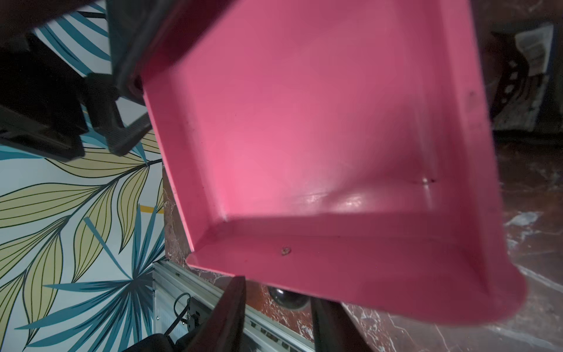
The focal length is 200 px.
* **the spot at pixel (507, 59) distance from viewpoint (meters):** 0.142
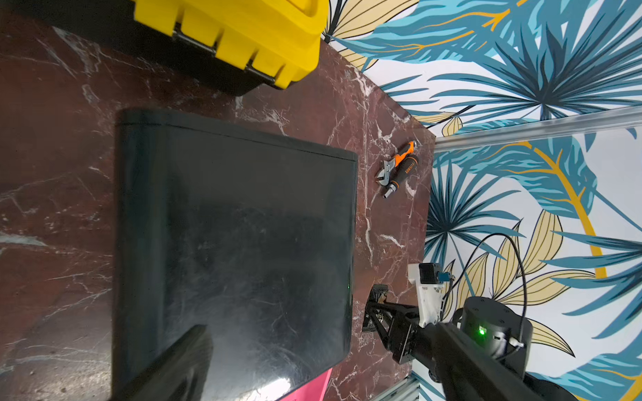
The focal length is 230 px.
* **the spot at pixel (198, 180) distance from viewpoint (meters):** 0.138
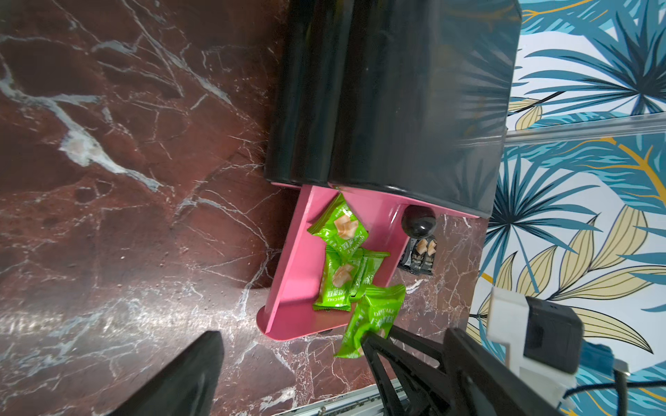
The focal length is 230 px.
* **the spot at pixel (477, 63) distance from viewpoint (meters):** 0.182
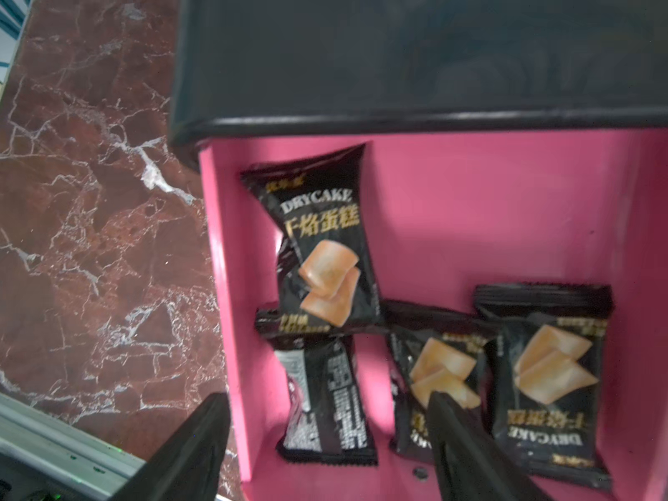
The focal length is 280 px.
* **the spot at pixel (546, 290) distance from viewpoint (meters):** 0.126
